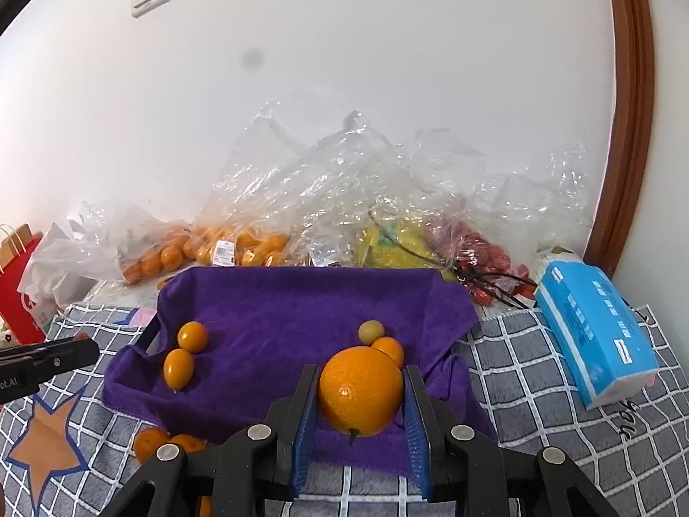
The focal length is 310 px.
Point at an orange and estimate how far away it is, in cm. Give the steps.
Position in the image: (361, 391)
Endpoints: (318, 391), (402, 391)
Size in the image = 402 − 318 = 84 px
Actual size ≈ 2.9 cm
Distance = focal length × actual size / size in the image = 310 × 2.9 / 84 = 10.7 cm
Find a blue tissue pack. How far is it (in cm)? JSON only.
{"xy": [597, 336], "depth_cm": 21.5}
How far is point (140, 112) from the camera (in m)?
0.36
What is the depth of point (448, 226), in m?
0.35
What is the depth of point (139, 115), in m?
0.37
